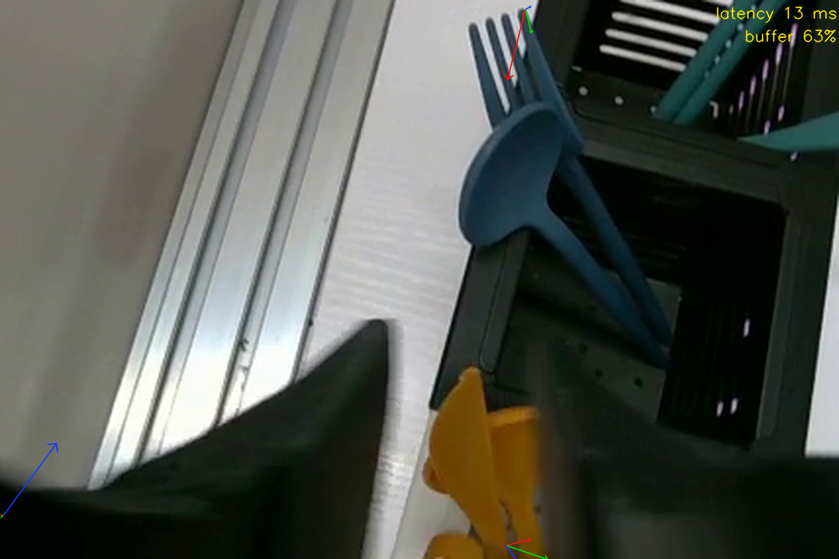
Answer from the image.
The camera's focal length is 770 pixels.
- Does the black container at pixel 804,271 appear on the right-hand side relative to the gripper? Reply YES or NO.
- YES.
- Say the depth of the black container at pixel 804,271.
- Around 0.230 meters.
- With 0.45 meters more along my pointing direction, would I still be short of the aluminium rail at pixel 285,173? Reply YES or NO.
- NO.
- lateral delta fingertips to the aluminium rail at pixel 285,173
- Left by 0.098 meters.
